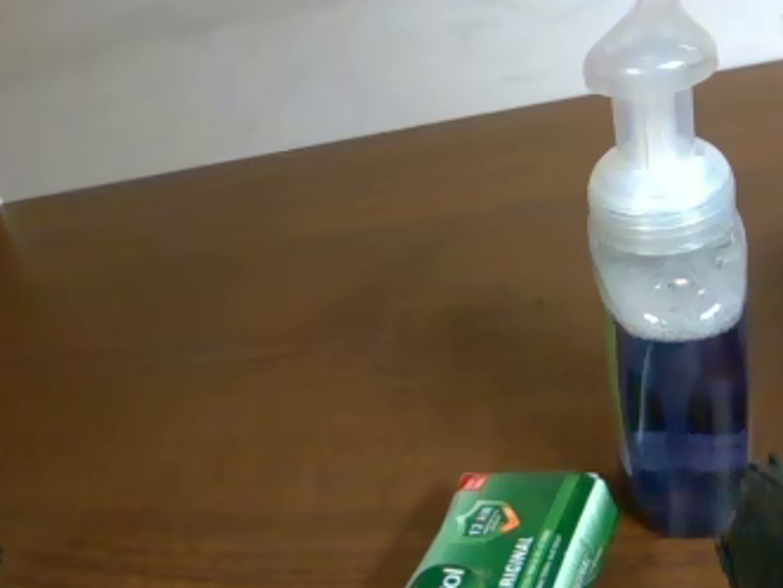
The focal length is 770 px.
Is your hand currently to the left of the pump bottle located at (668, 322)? Yes.
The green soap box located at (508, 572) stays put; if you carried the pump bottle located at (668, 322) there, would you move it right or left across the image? Left.
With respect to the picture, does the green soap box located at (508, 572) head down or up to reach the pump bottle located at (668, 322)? Up.
